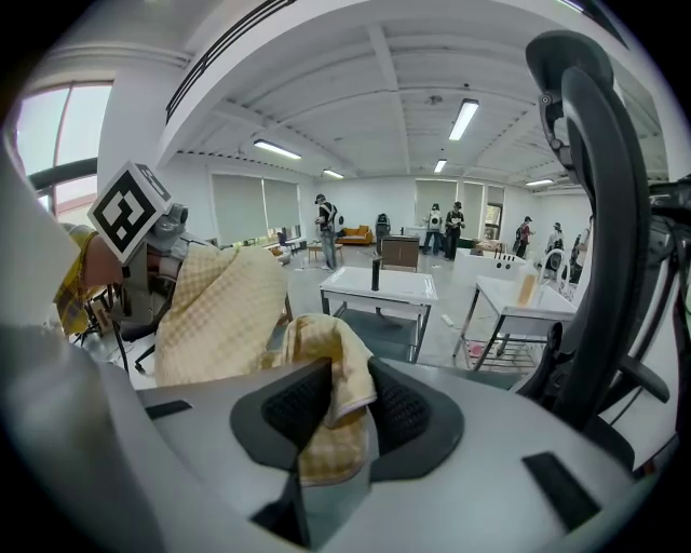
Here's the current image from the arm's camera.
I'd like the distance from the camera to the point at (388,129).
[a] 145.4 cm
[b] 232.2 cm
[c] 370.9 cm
b

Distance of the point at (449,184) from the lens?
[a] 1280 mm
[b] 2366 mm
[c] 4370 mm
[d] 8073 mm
c

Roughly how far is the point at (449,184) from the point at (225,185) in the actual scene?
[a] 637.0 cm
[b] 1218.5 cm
a

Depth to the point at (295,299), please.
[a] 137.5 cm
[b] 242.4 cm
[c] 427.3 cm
b

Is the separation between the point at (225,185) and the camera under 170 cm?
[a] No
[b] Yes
a

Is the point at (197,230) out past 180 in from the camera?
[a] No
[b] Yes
a

